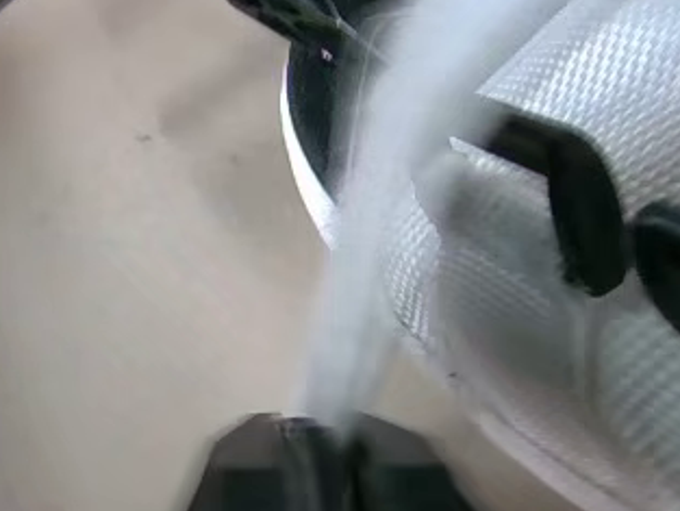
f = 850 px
- When you look at this photo, can you tell me which of the two, the point at 233,70 or the point at 596,399, is positioned farther away from the camera that took it?
- The point at 233,70
- What's the depth to the point at 309,161? Use inches. Roughly is fine.
- Roughly 5 inches
- What distance separates the point at 596,399 from the point at 27,355? Use inches. Roughly is fine.
- Roughly 5 inches
- what's the real distance the point at 370,440 to the point at 181,268
Use inches. Roughly is fine.
- Roughly 4 inches
- How far does the point at 129,98 lie from the point of view of this shot? Use inches. Roughly is fine.
- Roughly 8 inches
- Please compare the point at 370,440 and the point at 181,268 and say which is nearer to the camera.
- The point at 370,440
- How far does the point at 309,161 sit from the point at 129,98? Use inches. Roughly is fine.
- Roughly 3 inches
